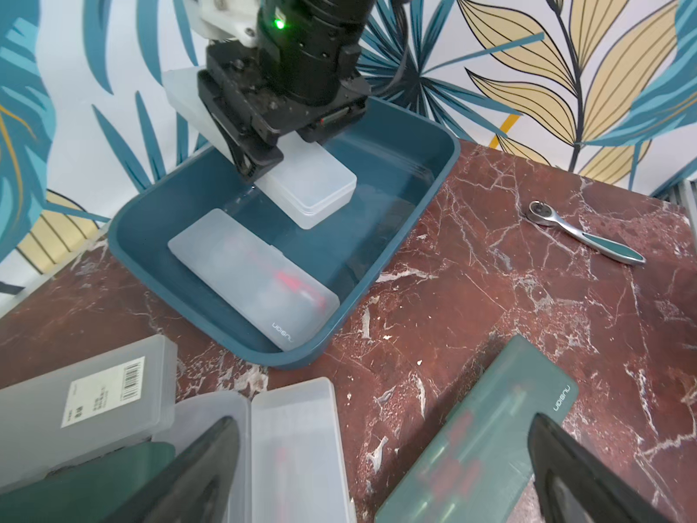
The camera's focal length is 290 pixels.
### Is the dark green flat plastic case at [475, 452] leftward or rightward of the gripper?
right

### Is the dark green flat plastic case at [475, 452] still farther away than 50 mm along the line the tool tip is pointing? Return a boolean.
true

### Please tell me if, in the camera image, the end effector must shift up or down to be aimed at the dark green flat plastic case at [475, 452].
down

